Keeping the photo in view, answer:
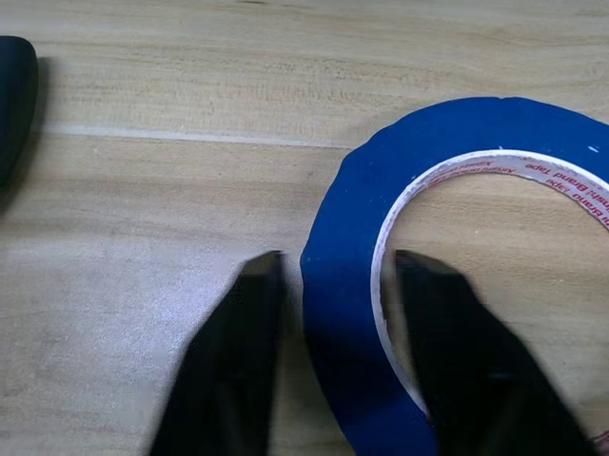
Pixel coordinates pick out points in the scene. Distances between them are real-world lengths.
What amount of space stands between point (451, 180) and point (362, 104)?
4.0cm

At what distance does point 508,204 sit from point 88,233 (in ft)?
0.426

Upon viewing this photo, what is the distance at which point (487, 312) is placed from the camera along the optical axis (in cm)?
7.3

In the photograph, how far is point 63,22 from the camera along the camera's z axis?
5.49 inches

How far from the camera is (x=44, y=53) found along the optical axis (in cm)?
13.4

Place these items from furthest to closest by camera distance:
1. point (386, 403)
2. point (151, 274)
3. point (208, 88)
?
1. point (208, 88)
2. point (151, 274)
3. point (386, 403)

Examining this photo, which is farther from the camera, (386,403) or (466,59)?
(466,59)

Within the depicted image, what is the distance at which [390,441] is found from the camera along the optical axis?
8.1 centimetres

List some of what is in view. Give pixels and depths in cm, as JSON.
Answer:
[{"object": "blue tape", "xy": [344, 256], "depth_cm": 9.5}]

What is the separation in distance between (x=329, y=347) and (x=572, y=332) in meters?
0.073

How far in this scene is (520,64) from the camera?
0.452ft

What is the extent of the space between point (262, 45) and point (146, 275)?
92mm

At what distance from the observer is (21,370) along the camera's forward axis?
3.91 inches

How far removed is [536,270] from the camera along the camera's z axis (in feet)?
0.367

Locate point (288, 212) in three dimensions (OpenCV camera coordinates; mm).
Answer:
(-4, -5, 116)

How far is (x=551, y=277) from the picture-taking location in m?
0.111

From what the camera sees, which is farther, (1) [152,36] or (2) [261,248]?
(1) [152,36]

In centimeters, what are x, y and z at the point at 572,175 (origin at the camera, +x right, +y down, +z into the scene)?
(8.0, -1.6, 11.0)
